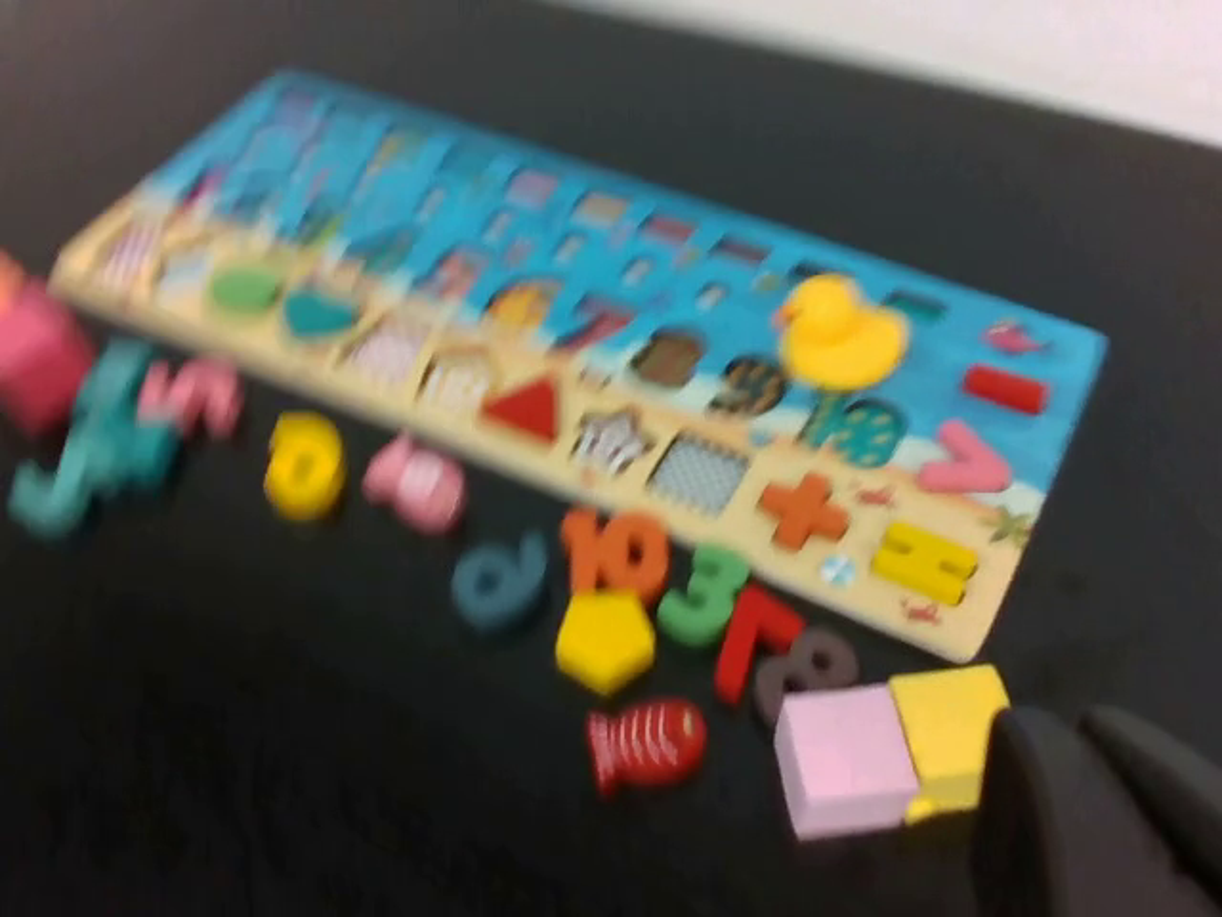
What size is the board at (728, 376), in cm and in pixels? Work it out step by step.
Physical size ≈ 45.9 cm
Endpoints: (178, 153), (1041, 503)
Size in the image = √((1041 - 178)² + (503 - 153)²) = 931 px
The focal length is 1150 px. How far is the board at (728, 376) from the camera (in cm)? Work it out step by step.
Distance from the camera = focal length · physical size / size in the image = 1150 · 45.9 / 931 = 56.7 cm
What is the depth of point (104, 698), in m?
0.423
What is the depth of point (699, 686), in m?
0.418
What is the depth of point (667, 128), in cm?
61.7
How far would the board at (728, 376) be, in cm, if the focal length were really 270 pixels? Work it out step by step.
Distance from the camera = focal length · physical size / size in the image = 270 · 45.9 / 931 = 13.3 cm
